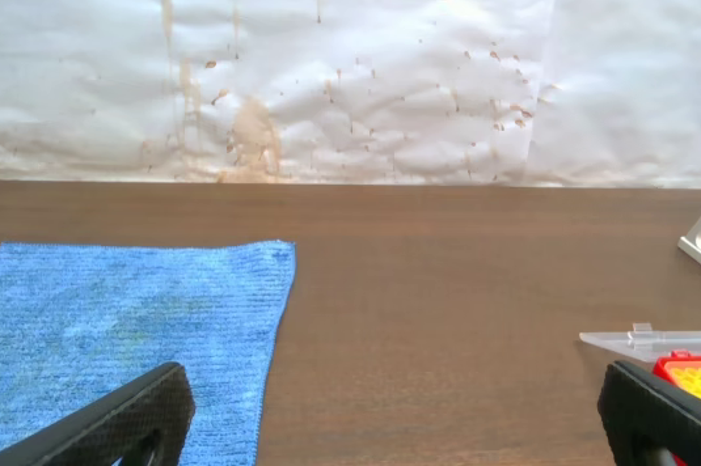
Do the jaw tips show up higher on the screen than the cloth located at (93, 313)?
No
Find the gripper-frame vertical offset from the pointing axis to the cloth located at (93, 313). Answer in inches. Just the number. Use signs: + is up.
-5.5
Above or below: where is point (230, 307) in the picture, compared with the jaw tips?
Above
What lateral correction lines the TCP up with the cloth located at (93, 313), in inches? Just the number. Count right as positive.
-9.9
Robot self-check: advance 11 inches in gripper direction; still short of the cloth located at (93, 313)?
No
